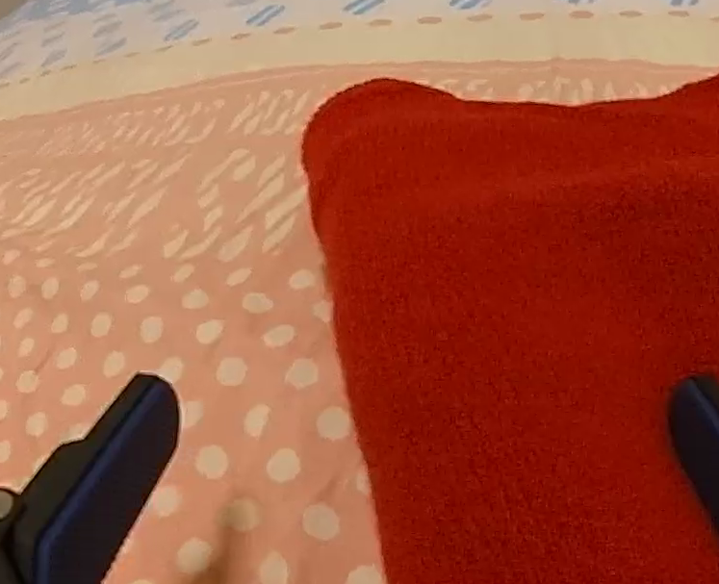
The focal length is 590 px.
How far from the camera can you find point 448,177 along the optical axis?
0.161 metres

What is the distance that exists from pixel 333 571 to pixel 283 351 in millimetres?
72

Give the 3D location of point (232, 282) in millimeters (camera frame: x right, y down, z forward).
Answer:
(-46, -3, 210)

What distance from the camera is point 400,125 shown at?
182 mm

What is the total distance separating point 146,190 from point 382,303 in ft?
0.588

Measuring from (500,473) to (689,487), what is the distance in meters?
0.035

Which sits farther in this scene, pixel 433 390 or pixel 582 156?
pixel 582 156

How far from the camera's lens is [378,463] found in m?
0.112

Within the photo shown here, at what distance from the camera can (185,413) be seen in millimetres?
173

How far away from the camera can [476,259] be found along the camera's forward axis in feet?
0.438

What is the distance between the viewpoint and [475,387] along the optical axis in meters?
0.112

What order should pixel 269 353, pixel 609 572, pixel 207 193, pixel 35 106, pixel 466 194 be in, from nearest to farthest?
pixel 609 572 < pixel 466 194 < pixel 269 353 < pixel 207 193 < pixel 35 106

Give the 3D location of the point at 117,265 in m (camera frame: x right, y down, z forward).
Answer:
(-0.100, -0.009, 0.229)

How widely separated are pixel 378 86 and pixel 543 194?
0.331ft

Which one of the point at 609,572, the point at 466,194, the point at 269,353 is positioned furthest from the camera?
the point at 269,353

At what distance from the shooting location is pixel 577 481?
0.309 ft

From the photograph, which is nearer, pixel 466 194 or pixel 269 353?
pixel 466 194

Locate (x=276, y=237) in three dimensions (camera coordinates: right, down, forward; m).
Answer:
(-0.032, -0.021, 0.227)

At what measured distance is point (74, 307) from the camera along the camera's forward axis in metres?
0.216

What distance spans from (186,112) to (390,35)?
13.1 cm

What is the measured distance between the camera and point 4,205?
285mm

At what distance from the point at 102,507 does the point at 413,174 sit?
120 mm

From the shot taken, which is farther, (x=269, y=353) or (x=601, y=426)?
(x=269, y=353)
